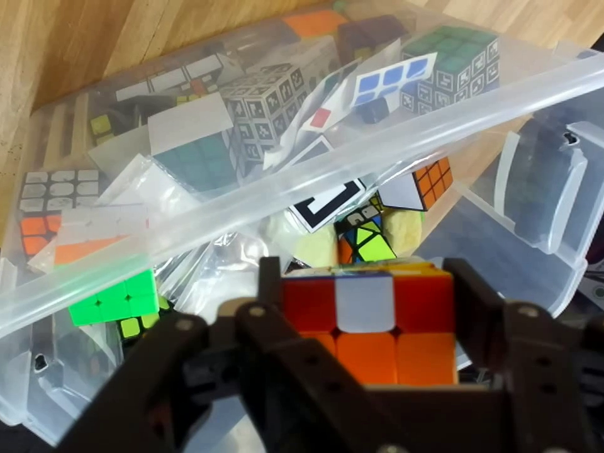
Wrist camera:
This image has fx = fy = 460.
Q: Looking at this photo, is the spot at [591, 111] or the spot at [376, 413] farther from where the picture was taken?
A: That would be the spot at [591, 111].
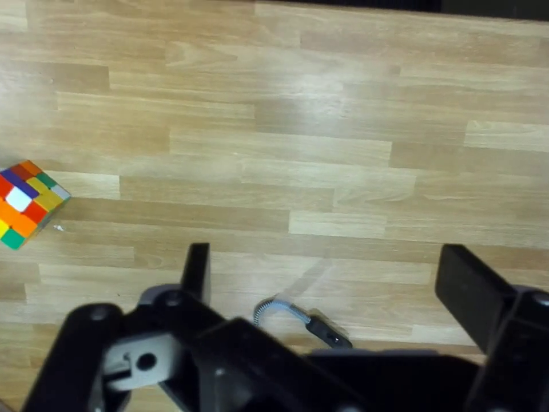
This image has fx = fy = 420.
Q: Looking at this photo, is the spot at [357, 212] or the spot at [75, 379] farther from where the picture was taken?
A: That would be the spot at [357, 212].
